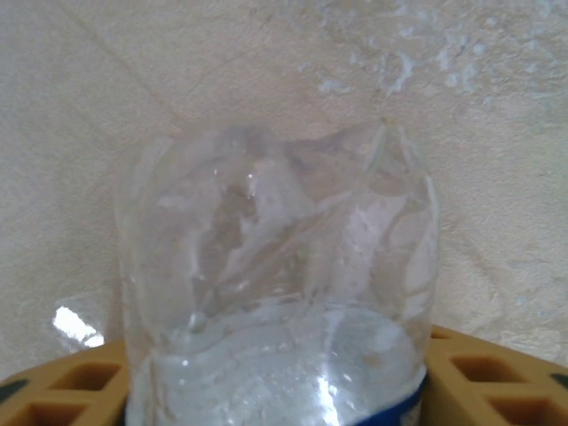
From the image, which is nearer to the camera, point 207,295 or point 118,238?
point 207,295

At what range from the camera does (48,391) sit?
2.39 inches

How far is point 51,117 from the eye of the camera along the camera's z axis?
0.281ft

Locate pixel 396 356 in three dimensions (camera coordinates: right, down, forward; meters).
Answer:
(0.021, 0.026, 0.061)

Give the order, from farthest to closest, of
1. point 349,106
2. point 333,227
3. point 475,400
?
1. point 349,106
2. point 333,227
3. point 475,400

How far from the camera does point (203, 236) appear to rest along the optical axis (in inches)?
2.78

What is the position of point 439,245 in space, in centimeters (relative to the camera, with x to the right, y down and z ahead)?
(4.8, 1.0, 10.3)

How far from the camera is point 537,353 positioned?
0.111m

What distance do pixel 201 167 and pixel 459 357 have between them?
69mm

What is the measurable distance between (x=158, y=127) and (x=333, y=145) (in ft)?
0.153

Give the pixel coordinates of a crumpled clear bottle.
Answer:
(275, 266)

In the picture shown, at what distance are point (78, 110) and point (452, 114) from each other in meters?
0.102

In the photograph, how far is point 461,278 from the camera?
105 millimetres

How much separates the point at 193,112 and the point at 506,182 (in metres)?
0.095

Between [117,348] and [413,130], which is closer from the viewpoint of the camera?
[117,348]

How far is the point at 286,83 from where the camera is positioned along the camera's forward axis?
93mm

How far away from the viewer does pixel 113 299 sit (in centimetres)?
9.1

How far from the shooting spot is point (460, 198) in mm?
103
